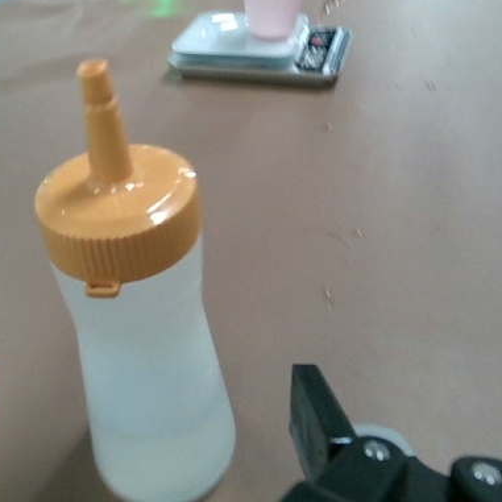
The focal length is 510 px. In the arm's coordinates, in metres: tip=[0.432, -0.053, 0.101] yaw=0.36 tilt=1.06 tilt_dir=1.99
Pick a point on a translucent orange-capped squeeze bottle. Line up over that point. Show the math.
Translucent orange-capped squeeze bottle: pixel (119, 206)
Spot straight below the gripper: (176, 487)
Offset right in the picture: about -0.001 m
Offset up in the picture: about 0.021 m
Picture right, in the arm's axes = (cos(yaw), sin(yaw)) = (cos(0.36), sin(0.36)) = (0.936, 0.352)
Picture up, in the arm's axes = (-sin(yaw), cos(yaw)) = (-0.352, 0.936)
Move = offset right * picture right + offset up * picture up = -0.001 * (0.936, 0.352) + 0.021 * (-0.352, 0.936) = (-0.008, 0.019) m
New position = tip + move = (0.432, -0.053) + (-0.008, 0.019) = (0.424, -0.034) m
Length of the move = sqrt((-0.008)^2 + 0.019^2) = 0.021 m
Lined up already (within 0.02 m)? 0.021 >= 0.02, so no
